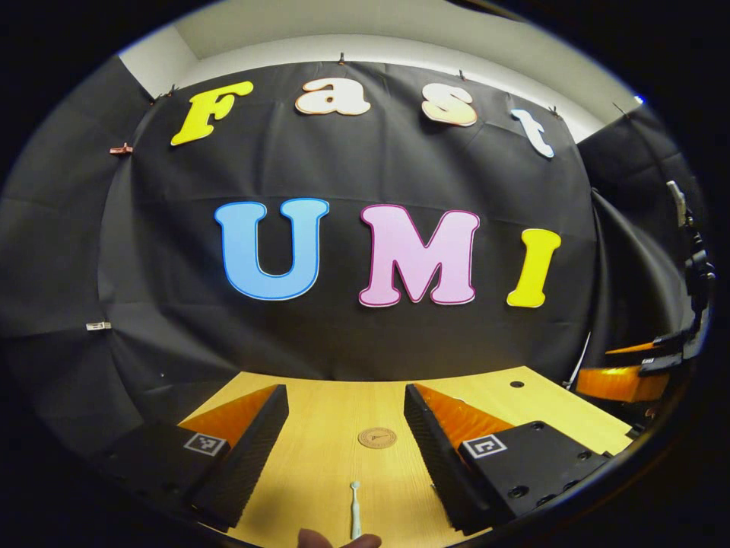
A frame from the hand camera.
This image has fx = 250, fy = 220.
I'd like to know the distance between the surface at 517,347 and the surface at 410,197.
28.5 in
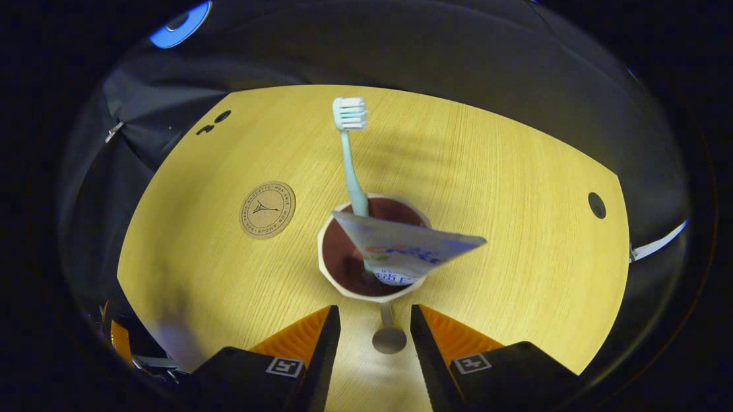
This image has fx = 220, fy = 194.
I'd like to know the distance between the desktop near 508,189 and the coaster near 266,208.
13.1 in
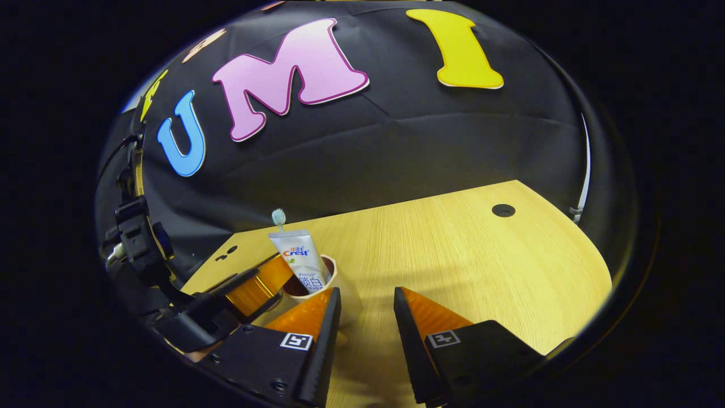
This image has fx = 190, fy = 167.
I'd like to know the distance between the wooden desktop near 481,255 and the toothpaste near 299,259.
10.3 in
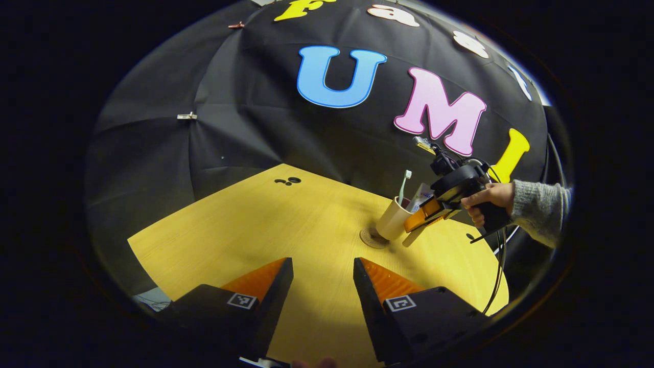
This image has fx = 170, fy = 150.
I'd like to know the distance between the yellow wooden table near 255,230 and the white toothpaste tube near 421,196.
15.8 in
